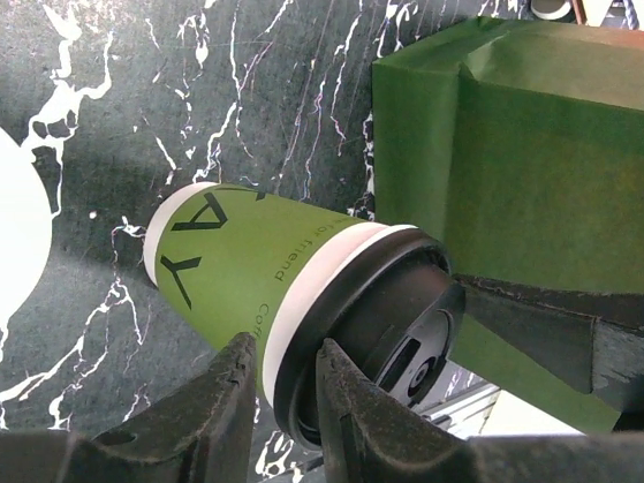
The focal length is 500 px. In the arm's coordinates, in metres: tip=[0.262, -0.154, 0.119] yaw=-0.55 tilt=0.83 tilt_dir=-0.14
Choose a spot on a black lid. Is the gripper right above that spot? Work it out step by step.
Black lid: pixel (387, 308)
Spot straight below the gripper: (281, 338)
Error right in the picture ≈ 0.025 m
Error up in the picture ≈ 0.008 m
Picture right, in the arm's axes = (cos(yaw), sin(yaw)) = (cos(-0.55), sin(-0.55)) = (0.853, -0.523)
Picture up, in the arm's axes = (-sin(yaw), cos(yaw)) = (0.523, 0.853)
Move = error right × picture right + error up × picture up = 0.025 × (0.853, -0.523) + 0.008 × (0.523, 0.853) = (0.026, -0.006) m
Goal = tip + move = (0.262, -0.154) + (0.026, -0.006) = (0.288, -0.160) m
Length of the move = √(0.026² + (-0.006)²) = 0.027 m
Lined up (within 0.02 m)? 0.027 ≥ 0.02, so no
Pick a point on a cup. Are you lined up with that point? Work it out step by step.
Cup: pixel (295, 273)
Spot straight below the gripper: (281, 338)
Error right in the picture ≈ 0.015 m
Error up in the picture ≈ 0.013 m
Picture right, in the arm's axes = (cos(yaw), sin(yaw)) = (cos(-0.55), sin(-0.55)) = (0.853, -0.523)
Picture up, in the arm's axes = (-sin(yaw), cos(yaw)) = (0.523, 0.853)
Move = error right × picture right + error up × picture up = 0.015 × (0.853, -0.523) + 0.013 × (0.523, 0.853) = (0.020, 0.003) m
Goal = tip + move = (0.262, -0.154) + (0.020, 0.003) = (0.282, -0.151) m
Length of the move = √(0.020² + 0.003²) = 0.02022 m
Lined up (within 0.02 m)? 0.02022 ≥ 0.02, so no
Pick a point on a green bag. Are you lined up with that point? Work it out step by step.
Green bag: pixel (583, 143)
Spot straight below the gripper: (281, 338)
Error right in the picture ≈ 0.168 m
Error up in the picture ≈ 0.028 m
Picture right, in the arm's axes = (cos(yaw), sin(yaw)) = (cos(-0.55), sin(-0.55)) = (0.853, -0.523)
Picture up, in the arm's axes = (-sin(yaw), cos(yaw)) = (0.523, 0.853)
Move = error right × picture right + error up × picture up = 0.168 × (0.853, -0.523) + 0.028 × (0.523, 0.853) = (0.158, -0.064) m
Goal = tip + move = (0.262, -0.154) + (0.158, -0.064) = (0.420, -0.218) m
Length of the move = √(0.158² + (-0.064)²) = 0.170 m
Lined up (within 0.02 m)? 0.170 ≥ 0.02, so no
